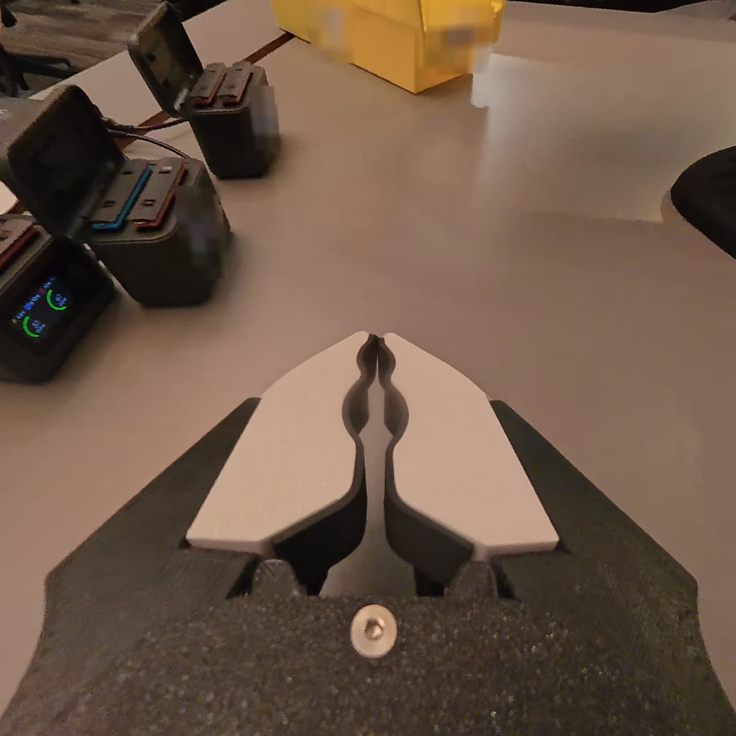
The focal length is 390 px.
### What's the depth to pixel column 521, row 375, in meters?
The depth of pixel column 521, row 375 is 0.193 meters.

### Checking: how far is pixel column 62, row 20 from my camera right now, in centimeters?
The depth of pixel column 62, row 20 is 288.4 centimeters.

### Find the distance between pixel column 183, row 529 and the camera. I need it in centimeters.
Measured from the camera, pixel column 183, row 529 is 6.6 centimeters away.

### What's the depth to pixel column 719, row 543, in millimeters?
Looking through the camera, pixel column 719, row 543 is about 146 millimeters away.

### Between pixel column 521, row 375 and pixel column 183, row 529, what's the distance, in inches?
The real-world distance between pixel column 521, row 375 and pixel column 183, row 529 is approximately 6.7 inches.

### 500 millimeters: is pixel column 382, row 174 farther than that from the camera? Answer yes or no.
No

